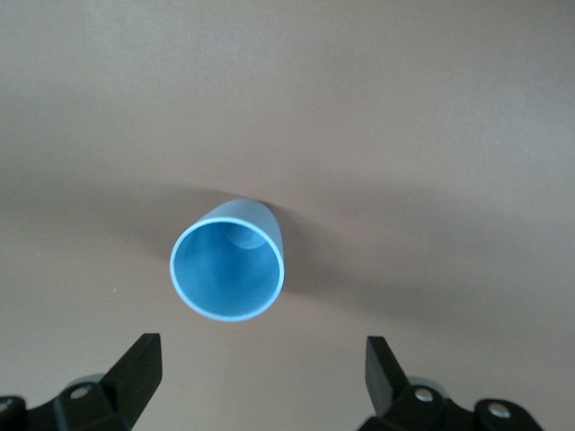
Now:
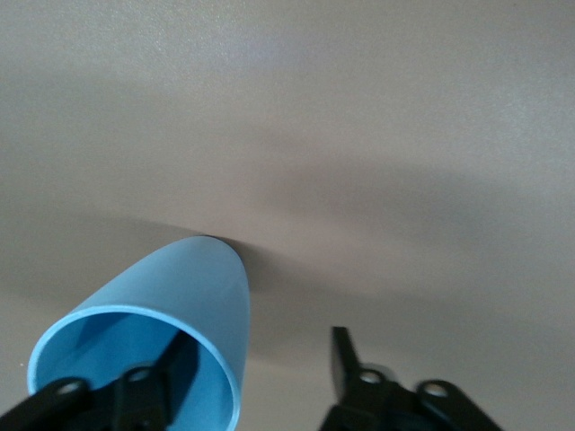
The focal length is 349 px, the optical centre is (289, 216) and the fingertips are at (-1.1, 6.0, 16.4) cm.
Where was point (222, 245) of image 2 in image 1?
[262, 204]
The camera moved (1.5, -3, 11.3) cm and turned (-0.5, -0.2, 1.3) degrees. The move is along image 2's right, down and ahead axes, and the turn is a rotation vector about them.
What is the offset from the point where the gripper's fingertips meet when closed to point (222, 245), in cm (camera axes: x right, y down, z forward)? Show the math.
In image 1: (262, 204)
Lens distortion: small
With the camera's turn undone = (262, 204) rotated by (0.5, 0.2, -1.3) degrees = (263, 202)
Parallax in y = 202 - 245 = -43 px
Pixels from centre = 202 - 216 = -14 px
Depth = (focal length * move down - pixels from centre * move ahead) / parallax = (349 * (-3) - (-14) * 11.3) / (-43) = (-1047 - (-158.2)) / (-43) = -888.8 / (-43) = 20.7 cm
Right of the camera = (x - centre x) * depth / focal length = (222 - 289) * 20.7 / 349 = -4.0 cm
Down from the camera = (y - centre y) * depth / focal length = (245 - 216) * 20.7 / 349 = 1.7 cm
Offset = (right, down, depth) - fingertips = (-4.0, 1.7, 20.7) - (-1.1, 6.0, 16.4) = (-2.9, -4.3, 4.3) cm
If I closed now, would that point be between the fingertips? no
